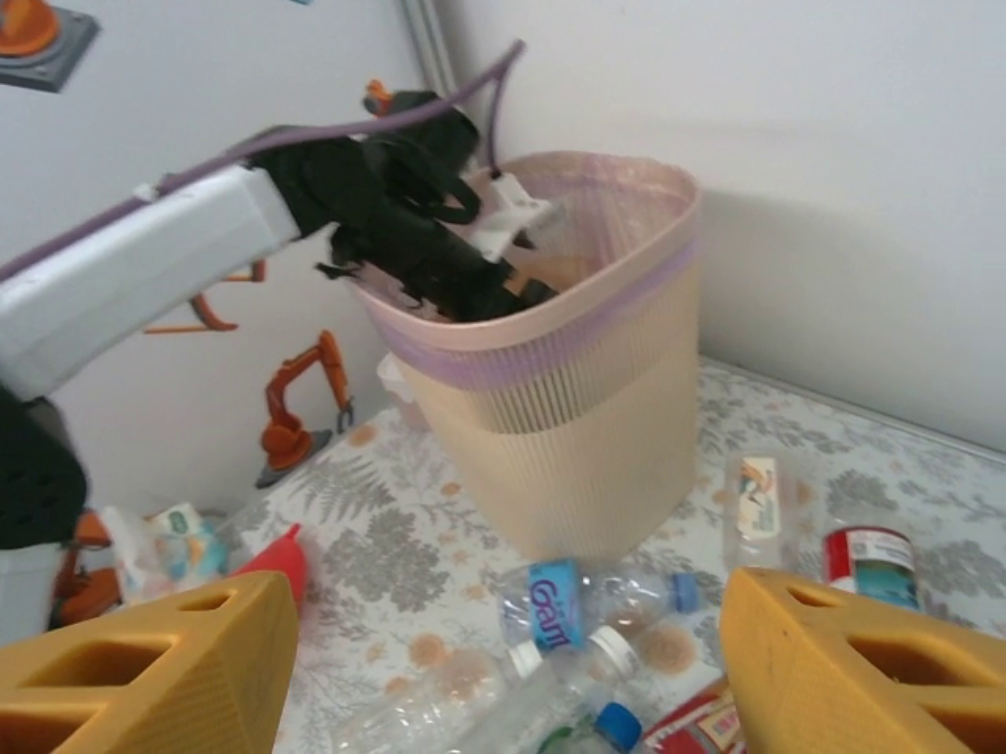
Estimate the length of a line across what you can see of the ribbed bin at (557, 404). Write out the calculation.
Actual span ≈ 24.1 cm
Opposite edges: (395, 355), (697, 355)
Apparent span = 697 - 395 = 302 px
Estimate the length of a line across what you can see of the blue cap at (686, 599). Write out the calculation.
Actual span ≈ 3.1 cm
Opposite edges: (686, 574), (686, 613)
Apparent span = 613 - 574 = 39 px
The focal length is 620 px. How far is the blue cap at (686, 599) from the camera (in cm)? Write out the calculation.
Distance = focal length × actual span / apparent span = 620 × 3.1 / 39 = 49.3 cm
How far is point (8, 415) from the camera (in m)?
0.312
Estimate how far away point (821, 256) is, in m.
0.624
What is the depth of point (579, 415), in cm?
44.5
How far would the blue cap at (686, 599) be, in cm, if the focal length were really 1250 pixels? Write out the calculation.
Distance = focal length × actual span / apparent span = 1250 × 3.1 / 39 = 99.4 cm
